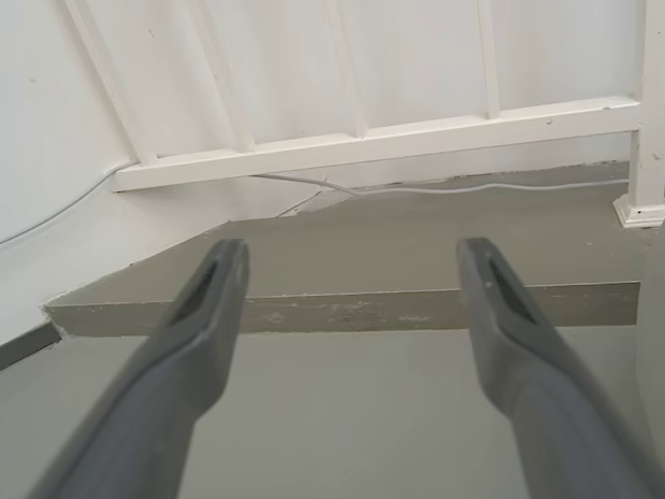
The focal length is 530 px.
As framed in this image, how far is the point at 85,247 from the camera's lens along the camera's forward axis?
3.084ft

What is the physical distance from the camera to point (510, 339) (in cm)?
8.1

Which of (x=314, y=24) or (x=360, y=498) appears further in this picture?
(x=314, y=24)

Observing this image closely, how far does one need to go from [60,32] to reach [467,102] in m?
0.69

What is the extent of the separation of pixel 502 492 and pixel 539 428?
0.55m

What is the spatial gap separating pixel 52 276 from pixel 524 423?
3.289ft

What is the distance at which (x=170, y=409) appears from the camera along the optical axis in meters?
0.07

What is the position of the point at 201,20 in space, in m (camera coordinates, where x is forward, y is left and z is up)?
(0.727, 0.187, 0.326)

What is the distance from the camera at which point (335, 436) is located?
25.99 inches

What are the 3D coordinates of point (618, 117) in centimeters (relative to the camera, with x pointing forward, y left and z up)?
(66.2, -37.0, 17.0)

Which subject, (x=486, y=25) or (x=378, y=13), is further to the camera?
(x=378, y=13)

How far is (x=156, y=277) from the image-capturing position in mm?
941

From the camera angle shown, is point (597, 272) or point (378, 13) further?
point (378, 13)

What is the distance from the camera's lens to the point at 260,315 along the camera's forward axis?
82.7cm

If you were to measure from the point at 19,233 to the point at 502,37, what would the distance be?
2.884ft

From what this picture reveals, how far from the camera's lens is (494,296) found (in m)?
0.09

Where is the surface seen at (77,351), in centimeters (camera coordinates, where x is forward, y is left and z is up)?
(93.9, 45.0, -18.0)

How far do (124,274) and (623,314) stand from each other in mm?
814

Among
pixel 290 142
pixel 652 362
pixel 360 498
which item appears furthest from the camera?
pixel 290 142

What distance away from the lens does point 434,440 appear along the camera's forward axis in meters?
0.62

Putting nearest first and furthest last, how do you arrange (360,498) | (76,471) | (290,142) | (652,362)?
(76,471)
(652,362)
(360,498)
(290,142)

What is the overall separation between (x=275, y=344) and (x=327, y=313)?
98 millimetres

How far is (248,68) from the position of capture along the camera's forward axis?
0.97 meters
